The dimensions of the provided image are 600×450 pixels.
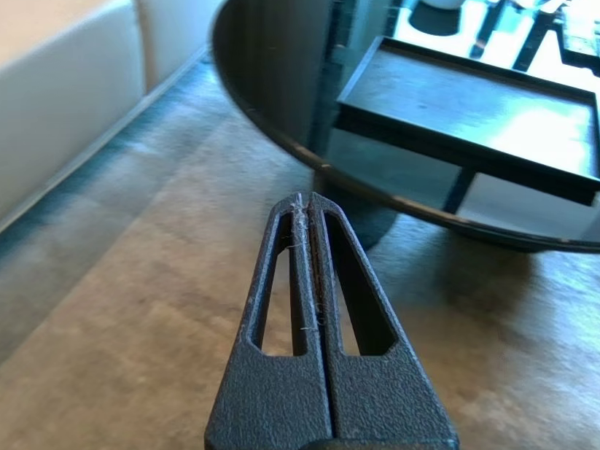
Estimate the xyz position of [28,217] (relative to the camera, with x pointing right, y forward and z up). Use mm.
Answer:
(-629, 1056, 16)

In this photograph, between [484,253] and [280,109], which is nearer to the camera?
[280,109]

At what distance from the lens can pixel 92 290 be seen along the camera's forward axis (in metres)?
0.945

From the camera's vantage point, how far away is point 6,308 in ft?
2.916

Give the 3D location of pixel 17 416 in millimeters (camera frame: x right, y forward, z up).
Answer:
(-472, 753, -320)

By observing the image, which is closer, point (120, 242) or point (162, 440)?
point (162, 440)

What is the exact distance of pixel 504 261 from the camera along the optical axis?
3.743ft

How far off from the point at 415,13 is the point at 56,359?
3.152 ft

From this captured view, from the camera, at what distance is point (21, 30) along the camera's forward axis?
0.793m

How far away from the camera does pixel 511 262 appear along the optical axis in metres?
1.141

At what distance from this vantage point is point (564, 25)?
3.230ft

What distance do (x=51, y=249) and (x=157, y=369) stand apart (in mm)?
388

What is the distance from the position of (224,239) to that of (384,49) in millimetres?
524

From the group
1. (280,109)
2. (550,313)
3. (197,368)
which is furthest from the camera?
(550,313)

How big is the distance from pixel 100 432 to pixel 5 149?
0.509 metres

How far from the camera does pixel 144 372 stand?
838 mm

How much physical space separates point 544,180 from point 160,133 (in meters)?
1.009

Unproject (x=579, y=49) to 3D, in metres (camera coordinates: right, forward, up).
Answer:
(0.504, 0.911, 0.318)

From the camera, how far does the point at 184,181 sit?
1.206m

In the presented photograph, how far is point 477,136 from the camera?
68.2cm

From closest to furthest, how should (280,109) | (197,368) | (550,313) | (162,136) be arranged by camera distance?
(280,109), (197,368), (550,313), (162,136)

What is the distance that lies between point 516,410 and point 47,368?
0.857 m
